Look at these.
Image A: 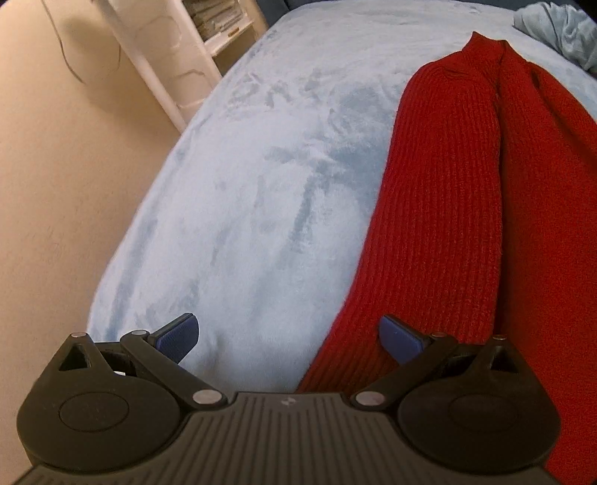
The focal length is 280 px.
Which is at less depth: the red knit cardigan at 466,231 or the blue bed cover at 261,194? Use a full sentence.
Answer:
Of the two, the red knit cardigan at 466,231 and the blue bed cover at 261,194, the one nearest the camera is the red knit cardigan.
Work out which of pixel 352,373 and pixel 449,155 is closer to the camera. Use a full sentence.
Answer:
Comparing pixel 352,373 with pixel 449,155, the nearer to the camera is pixel 352,373.
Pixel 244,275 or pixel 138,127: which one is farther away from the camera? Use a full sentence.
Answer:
In this photo, of pixel 244,275 and pixel 138,127, the more distant one is pixel 138,127.
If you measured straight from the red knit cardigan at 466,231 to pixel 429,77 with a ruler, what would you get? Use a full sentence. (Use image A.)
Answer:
Going straight from the red knit cardigan at 466,231 to pixel 429,77 covers 0.217 meters.
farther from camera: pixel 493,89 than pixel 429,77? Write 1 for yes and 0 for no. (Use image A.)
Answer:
0
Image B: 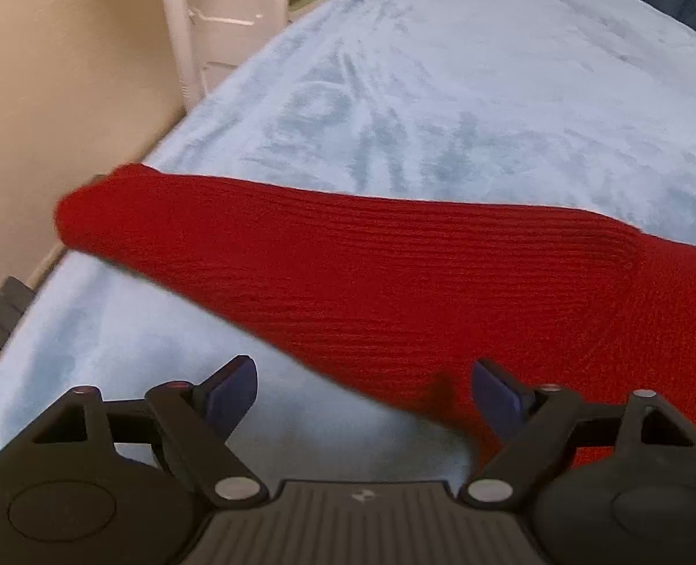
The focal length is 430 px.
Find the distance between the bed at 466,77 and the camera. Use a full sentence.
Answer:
The range from the camera to the bed at 466,77 is 0.369 meters.
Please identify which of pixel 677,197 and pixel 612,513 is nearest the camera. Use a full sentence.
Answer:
Measured from the camera, the closer of pixel 677,197 and pixel 612,513 is pixel 612,513.
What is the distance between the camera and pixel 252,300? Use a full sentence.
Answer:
Looking through the camera, pixel 252,300 is about 0.214 meters away.
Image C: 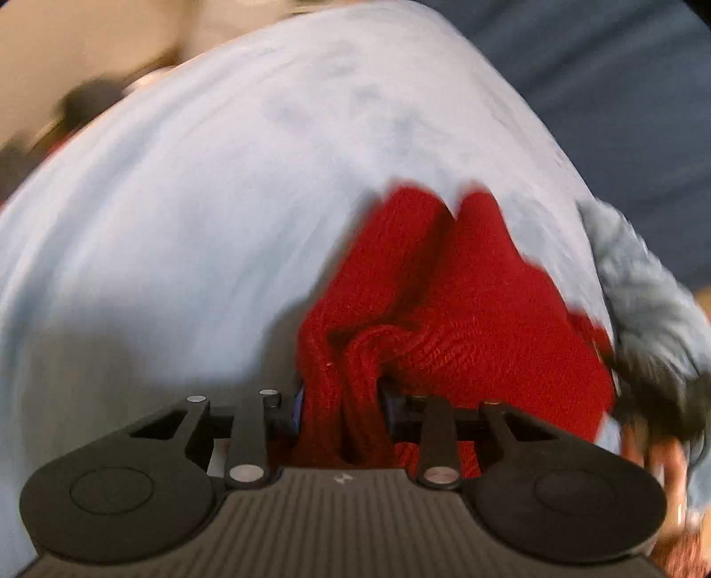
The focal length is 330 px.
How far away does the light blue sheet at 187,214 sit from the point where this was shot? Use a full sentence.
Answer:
The z-distance from the camera to the light blue sheet at 187,214 is 0.173 meters.
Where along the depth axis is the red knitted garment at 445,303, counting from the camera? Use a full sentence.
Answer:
From the lens, the red knitted garment at 445,303 is about 0.168 meters away.
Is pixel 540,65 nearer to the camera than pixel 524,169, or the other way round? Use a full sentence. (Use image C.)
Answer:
Out of pixel 524,169 and pixel 540,65, closest to the camera is pixel 524,169.
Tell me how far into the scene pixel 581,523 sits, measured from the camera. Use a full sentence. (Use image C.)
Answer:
Seen from the camera, pixel 581,523 lies at a depth of 0.038 meters.
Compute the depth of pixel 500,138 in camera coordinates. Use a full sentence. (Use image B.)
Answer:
From the lens, pixel 500,138 is about 0.322 meters away.
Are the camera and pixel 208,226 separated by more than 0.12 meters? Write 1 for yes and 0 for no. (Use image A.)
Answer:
1
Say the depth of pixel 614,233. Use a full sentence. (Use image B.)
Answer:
In camera coordinates, pixel 614,233 has a depth of 0.237 meters.
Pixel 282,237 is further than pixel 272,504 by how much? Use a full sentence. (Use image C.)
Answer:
The front-to-back separation from pixel 272,504 back to pixel 282,237 is 0.153 meters.
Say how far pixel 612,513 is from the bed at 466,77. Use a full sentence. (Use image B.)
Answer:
The distance from pixel 612,513 to the bed at 466,77 is 0.402 meters.
